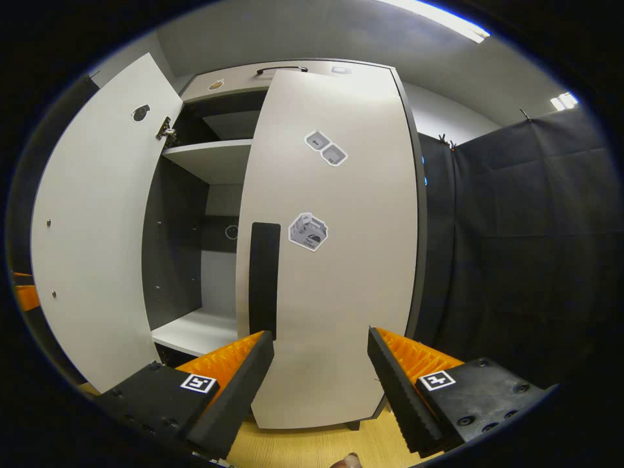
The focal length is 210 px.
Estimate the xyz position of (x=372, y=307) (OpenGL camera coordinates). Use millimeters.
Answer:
(80, -111, -252)

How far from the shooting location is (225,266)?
1.774 ft

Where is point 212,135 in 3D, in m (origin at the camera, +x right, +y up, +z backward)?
(-0.299, 0.337, -0.506)

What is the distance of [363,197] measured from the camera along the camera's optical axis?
0.850ft

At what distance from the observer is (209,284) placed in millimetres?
538

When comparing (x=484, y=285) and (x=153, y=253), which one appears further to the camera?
(x=484, y=285)

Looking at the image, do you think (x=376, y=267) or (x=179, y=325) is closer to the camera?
(x=376, y=267)

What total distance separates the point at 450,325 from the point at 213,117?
138.1 cm

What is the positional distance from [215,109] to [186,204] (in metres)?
0.28

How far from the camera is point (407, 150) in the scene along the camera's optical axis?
0.876ft

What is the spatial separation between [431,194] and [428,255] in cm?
35.4

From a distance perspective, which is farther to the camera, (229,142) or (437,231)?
(437,231)

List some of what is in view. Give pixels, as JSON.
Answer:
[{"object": "light wooden tabletop", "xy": [315, 446]}]

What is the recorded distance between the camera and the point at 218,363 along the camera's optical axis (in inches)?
3.35

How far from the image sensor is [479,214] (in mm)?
779

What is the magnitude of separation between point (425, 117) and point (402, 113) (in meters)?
1.37

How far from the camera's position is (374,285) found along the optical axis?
253 mm

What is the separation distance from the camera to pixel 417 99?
1.22m
